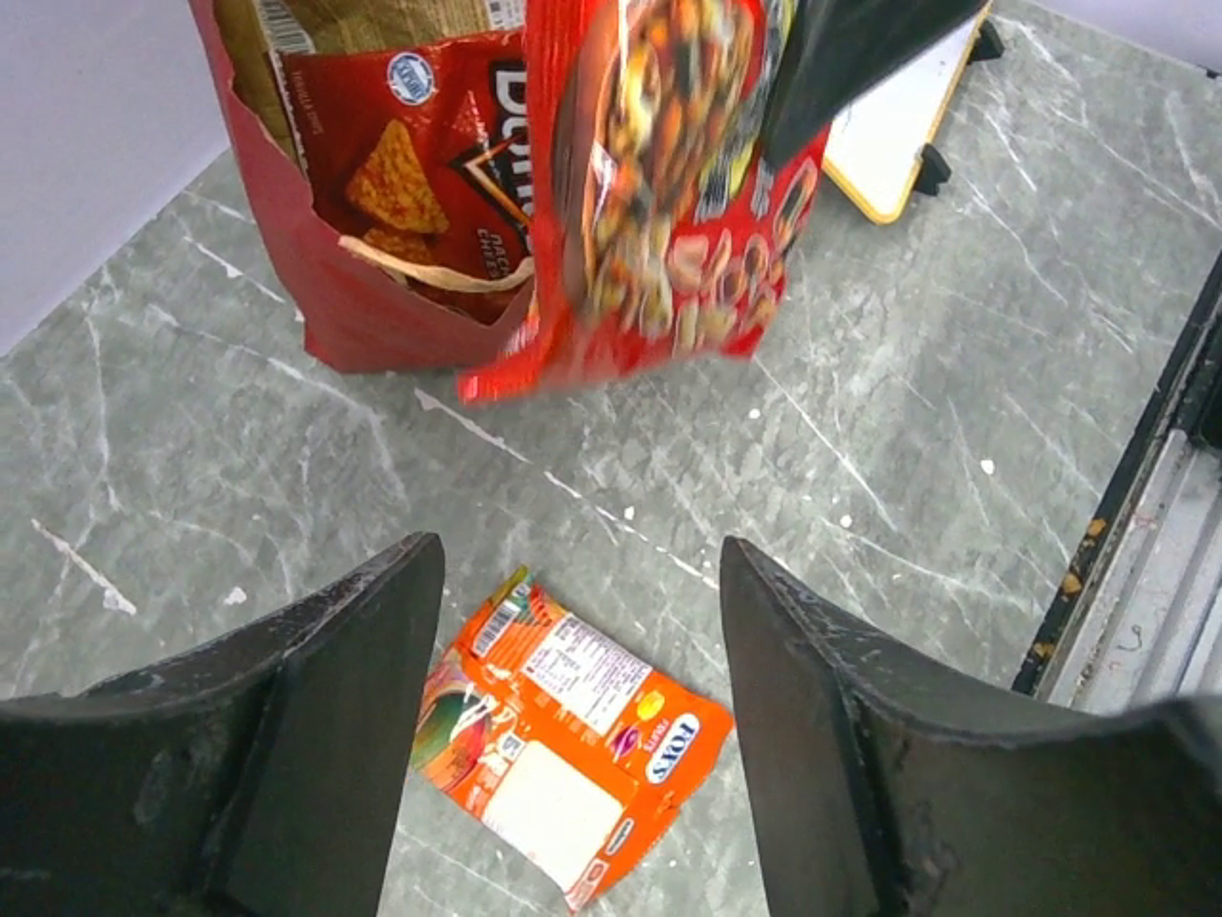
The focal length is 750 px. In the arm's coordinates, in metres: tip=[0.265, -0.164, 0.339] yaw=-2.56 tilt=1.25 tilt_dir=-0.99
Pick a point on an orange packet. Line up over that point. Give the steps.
Orange packet: pixel (558, 736)
Going straight down, the gripper lands at: (622, 689)
Gap right in the picture ≈ -0.035 m
Gap up in the picture ≈ -0.025 m
Picture right, in the arm's axes = (cos(yaw), sin(yaw)) = (cos(-2.56), sin(-2.56)) = (-0.836, -0.549)
Picture up, in the arm's axes = (-sin(yaw), cos(yaw)) = (0.549, -0.836)
Move = gap right × picture right + gap up × picture up = -0.035 × (-0.836, -0.549) + (-0.025) × (0.549, -0.836) = (0.016, 0.040) m
Target = tip + move = (0.265, -0.164) + (0.016, 0.040) = (0.281, -0.124) m
Length of the move = √(0.016² + 0.040²) = 0.043 m
Already lined up (within 0.02 m)? 0.043 ≥ 0.02, so no
